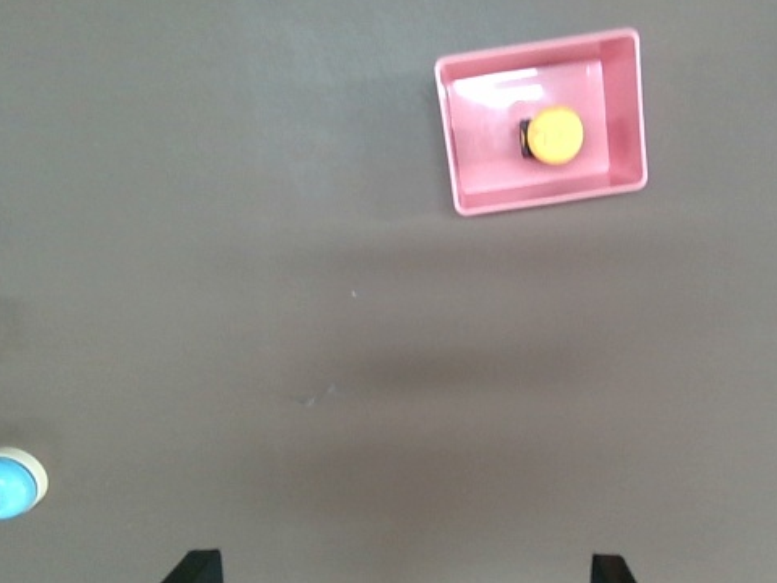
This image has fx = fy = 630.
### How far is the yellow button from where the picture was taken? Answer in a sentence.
The distance between the lens and the yellow button is 43.9 cm.

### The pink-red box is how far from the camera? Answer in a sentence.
The depth of the pink-red box is 46.2 cm.

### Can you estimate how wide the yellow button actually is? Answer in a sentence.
For the yellow button, the width is 4.0 cm.

